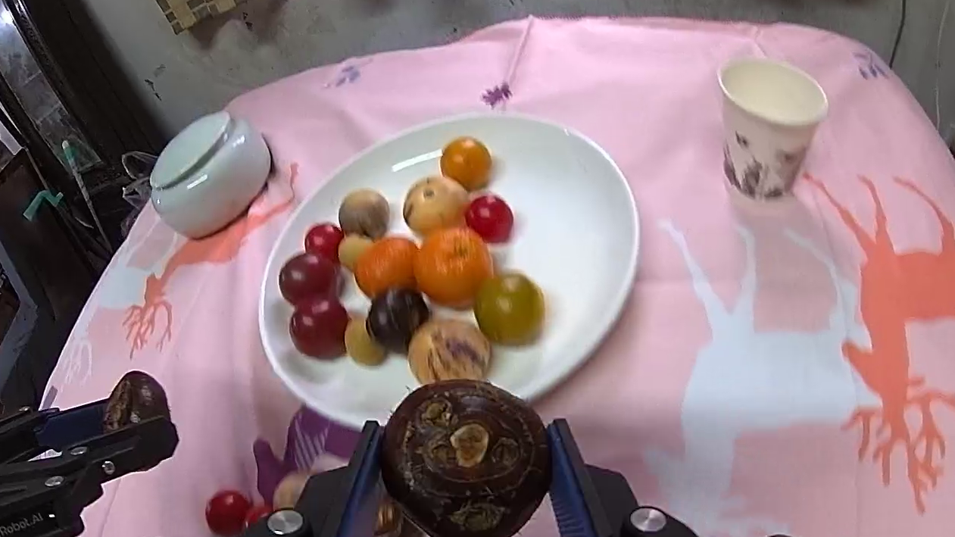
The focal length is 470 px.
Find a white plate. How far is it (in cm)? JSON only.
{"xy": [573, 238], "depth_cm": 29.2}
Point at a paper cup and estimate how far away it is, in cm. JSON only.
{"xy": [775, 105], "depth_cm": 23.8}
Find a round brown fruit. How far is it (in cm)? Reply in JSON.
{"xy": [464, 448], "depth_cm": 10.7}
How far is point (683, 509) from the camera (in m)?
0.20
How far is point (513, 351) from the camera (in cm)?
26.2
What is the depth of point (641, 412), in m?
0.23
